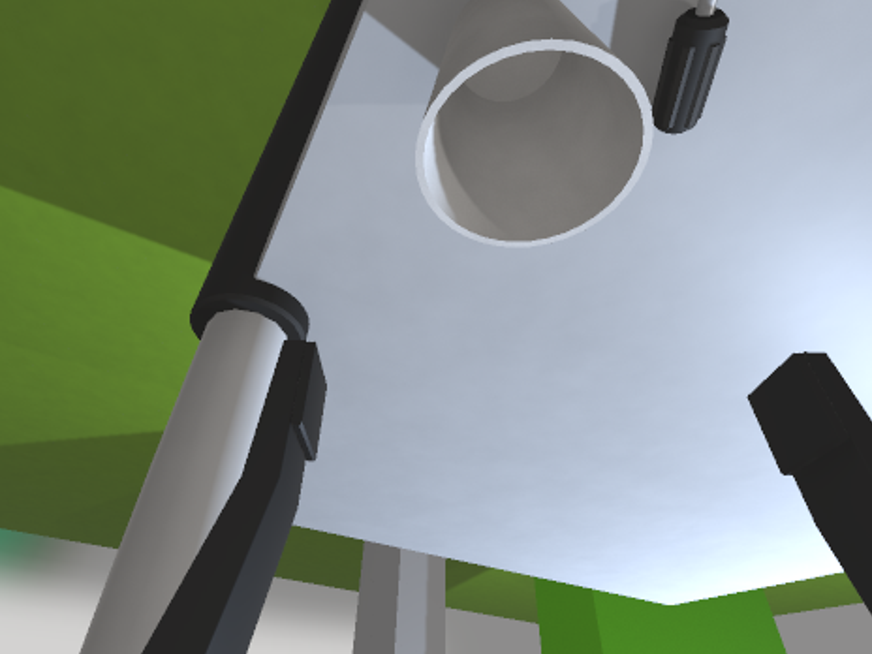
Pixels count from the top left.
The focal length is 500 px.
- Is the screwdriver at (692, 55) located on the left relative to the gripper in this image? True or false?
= false
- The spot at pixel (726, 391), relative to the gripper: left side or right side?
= right
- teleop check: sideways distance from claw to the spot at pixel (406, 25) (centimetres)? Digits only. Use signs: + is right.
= -3.5
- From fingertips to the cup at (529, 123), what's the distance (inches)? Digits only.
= 6.8
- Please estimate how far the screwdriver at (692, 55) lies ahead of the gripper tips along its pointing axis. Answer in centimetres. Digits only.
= 16.9
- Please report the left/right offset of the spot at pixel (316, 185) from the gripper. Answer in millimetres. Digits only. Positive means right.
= -90
